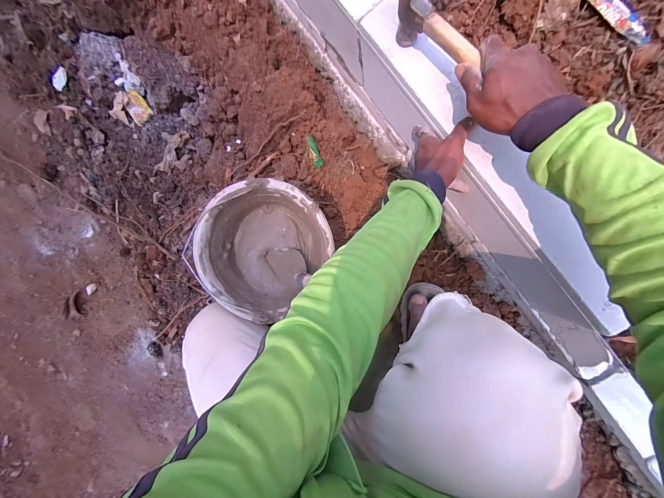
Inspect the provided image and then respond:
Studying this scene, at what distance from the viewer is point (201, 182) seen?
77.2cm

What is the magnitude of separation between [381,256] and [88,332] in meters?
1.168

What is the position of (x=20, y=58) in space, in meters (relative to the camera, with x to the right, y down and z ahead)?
(-1.085, -0.663, 0.972)

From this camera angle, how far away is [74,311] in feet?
3.179

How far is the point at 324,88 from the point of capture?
29.88 inches

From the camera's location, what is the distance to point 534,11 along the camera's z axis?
473mm

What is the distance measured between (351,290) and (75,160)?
120.2 centimetres

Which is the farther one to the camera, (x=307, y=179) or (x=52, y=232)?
(x=52, y=232)

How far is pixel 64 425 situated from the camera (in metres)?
0.986

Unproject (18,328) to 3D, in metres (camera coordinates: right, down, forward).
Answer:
(-1.165, 0.295, 1.038)

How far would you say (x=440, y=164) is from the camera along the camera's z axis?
38.8 cm

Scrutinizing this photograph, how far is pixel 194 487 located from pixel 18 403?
1.530 metres

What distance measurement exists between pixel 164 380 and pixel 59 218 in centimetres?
69.3

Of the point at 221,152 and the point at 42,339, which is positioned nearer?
the point at 221,152

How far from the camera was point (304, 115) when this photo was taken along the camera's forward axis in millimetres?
627

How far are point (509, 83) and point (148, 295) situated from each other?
0.998 meters

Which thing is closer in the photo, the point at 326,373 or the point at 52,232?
the point at 326,373

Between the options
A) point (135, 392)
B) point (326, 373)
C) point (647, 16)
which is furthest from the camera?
point (135, 392)

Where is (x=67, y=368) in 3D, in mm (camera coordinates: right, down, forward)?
(-949, 429, 1000)

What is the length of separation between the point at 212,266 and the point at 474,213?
0.539 metres

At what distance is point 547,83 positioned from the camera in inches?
11.40

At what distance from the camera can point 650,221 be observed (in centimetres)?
23.1

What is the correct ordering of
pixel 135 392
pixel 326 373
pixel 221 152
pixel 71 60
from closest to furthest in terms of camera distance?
pixel 326 373 → pixel 221 152 → pixel 71 60 → pixel 135 392
